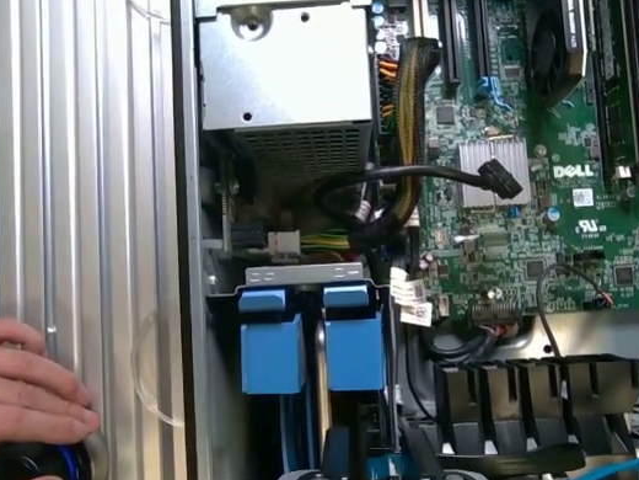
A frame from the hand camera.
- pixel (x=635, y=456) ↔ pixel (x=583, y=428) distance (mm): 25
- pixel (x=221, y=399) distance from viewpoint (mm): 185
- estimated depth of pixel (x=58, y=244) (mm): 362
- pixel (x=398, y=463) z-depth (mm): 172
- farther of pixel (x=583, y=428) and pixel (x=368, y=108): pixel (x=583, y=428)
- pixel (x=635, y=456) camera depth (mm): 220
- pixel (x=398, y=115) z-depth (mm): 249
